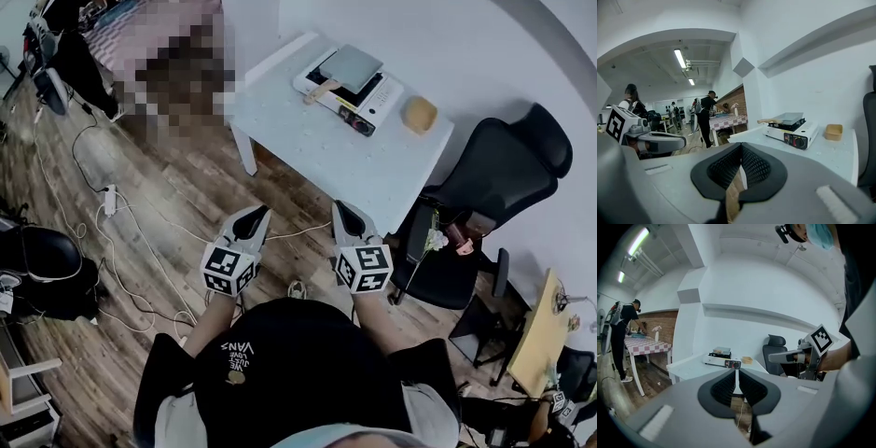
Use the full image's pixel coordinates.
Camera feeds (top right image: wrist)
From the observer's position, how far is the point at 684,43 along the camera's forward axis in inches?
64.63

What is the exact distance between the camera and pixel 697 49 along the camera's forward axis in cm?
210.1

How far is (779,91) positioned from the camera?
837mm

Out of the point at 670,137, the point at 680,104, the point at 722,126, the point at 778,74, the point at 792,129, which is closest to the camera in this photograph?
the point at 670,137

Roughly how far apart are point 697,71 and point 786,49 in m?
3.907

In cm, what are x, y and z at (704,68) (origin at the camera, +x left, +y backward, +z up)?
(160.8, -336.7, 205.7)

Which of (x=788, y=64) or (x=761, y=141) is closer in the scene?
(x=761, y=141)

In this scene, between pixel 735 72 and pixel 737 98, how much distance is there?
3.127ft

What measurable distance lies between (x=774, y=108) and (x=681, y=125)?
5.821 metres

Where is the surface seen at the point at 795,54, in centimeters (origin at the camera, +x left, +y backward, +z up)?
(-57.8, -53.2, 55.3)

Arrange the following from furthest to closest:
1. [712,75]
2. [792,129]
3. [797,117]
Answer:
[712,75]
[797,117]
[792,129]

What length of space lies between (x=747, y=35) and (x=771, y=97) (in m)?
0.989

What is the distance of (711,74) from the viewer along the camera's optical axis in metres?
4.047

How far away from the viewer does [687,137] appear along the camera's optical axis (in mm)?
2866

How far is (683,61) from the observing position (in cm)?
227.4

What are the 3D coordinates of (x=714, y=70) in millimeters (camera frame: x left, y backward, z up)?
(1143, -3623, 2084)

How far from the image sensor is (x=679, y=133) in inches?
135.47

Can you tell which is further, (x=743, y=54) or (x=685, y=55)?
(x=685, y=55)

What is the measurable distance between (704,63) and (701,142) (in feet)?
9.261

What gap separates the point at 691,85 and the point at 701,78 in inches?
44.73

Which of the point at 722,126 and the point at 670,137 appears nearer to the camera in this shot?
the point at 670,137

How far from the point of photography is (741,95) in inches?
73.21

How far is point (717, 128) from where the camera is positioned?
1361 mm
